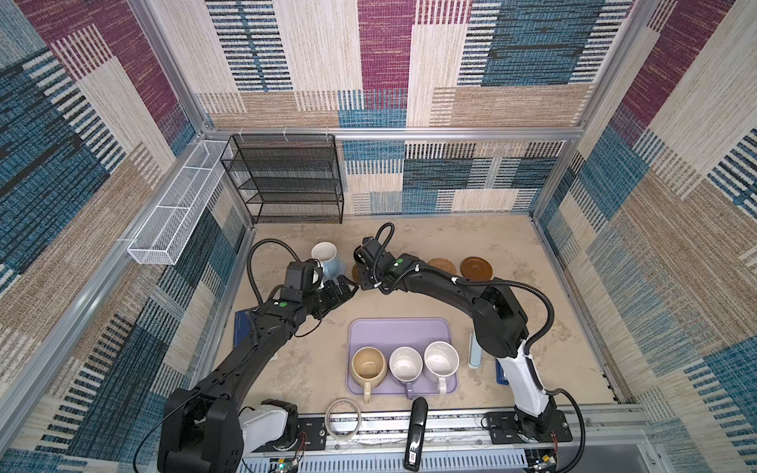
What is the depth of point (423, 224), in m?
1.210
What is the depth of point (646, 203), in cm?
74.5
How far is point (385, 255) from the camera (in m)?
0.740
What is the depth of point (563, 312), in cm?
96.4
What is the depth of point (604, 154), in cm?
88.1
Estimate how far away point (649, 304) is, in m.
0.743
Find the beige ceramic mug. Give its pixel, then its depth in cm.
(369, 365), 85.0 cm
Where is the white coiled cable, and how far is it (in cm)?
(337, 400), 77.7 cm
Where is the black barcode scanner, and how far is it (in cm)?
(418, 412), 73.0 cm
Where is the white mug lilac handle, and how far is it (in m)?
(409, 387), 0.760 m
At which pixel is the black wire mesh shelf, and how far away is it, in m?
(282, 178), 1.119 m
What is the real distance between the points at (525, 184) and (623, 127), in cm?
37.3
